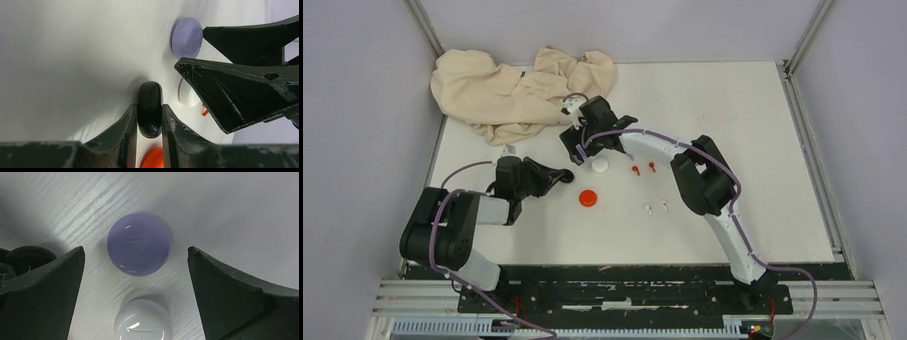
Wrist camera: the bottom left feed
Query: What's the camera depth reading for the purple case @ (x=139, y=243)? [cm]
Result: 14.4 cm.
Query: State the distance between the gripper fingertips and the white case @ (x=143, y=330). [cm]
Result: 6.5 cm.
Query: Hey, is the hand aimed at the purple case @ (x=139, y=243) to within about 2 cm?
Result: Yes.
